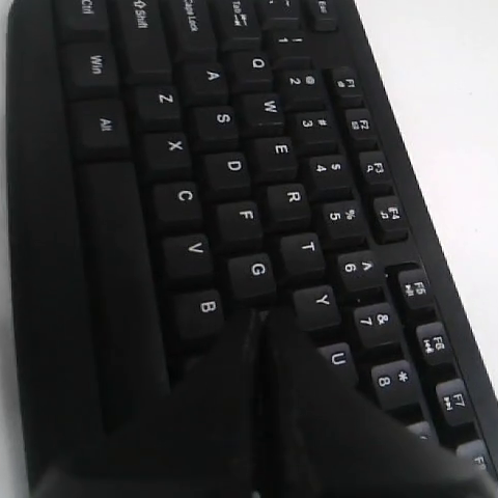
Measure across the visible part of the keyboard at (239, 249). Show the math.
Physical span ≈ 14.8 cm
Opposite edges: (10, 249), (440, 249)
Span in the image = 440 − 10 = 430 px
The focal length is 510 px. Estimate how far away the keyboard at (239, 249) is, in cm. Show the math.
Depth = focal length × physical span / span in the image = 510 × 14.8 / 430 = 17.6 cm
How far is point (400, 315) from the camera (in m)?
0.177
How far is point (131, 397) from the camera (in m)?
0.144
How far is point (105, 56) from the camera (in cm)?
18.3
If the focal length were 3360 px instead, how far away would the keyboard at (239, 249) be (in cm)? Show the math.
Depth = focal length × physical span / span in the image = 3360 × 14.8 / 430 = 115.6 cm
